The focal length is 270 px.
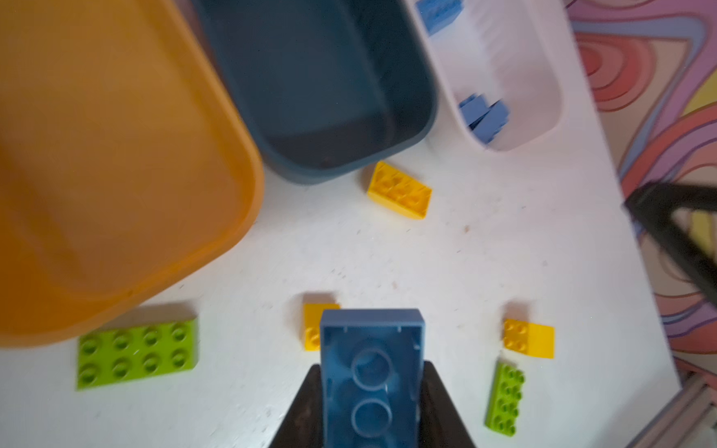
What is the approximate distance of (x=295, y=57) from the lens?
0.27m

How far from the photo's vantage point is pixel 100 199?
20.1 cm

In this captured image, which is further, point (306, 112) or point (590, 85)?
point (590, 85)

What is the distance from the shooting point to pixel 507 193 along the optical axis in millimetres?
342

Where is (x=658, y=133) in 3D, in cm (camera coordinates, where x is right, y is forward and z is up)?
(47.2, 42.2, 13.4)

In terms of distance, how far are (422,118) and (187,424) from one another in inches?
11.59

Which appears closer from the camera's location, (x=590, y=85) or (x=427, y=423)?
(x=427, y=423)

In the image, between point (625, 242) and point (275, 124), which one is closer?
point (275, 124)

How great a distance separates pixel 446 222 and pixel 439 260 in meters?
0.04

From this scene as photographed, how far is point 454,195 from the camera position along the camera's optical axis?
0.31 meters

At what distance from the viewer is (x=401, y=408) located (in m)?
0.08

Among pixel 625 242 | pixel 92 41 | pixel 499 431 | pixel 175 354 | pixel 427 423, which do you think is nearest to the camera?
pixel 427 423

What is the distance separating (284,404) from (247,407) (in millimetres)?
28

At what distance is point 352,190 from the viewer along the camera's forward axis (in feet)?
0.89

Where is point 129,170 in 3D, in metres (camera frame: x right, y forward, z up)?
(-0.173, 0.209, 0.038)

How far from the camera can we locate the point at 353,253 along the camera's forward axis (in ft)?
0.86

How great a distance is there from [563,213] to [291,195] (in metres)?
0.36

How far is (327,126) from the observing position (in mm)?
268

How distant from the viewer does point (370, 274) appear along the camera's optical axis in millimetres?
266

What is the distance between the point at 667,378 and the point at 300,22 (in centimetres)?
67.4

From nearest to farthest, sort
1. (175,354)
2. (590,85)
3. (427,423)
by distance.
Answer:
1. (427,423)
2. (175,354)
3. (590,85)

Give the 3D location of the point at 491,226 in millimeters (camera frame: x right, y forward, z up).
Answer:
(159, 325, -3)

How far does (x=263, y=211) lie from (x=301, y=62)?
0.14m
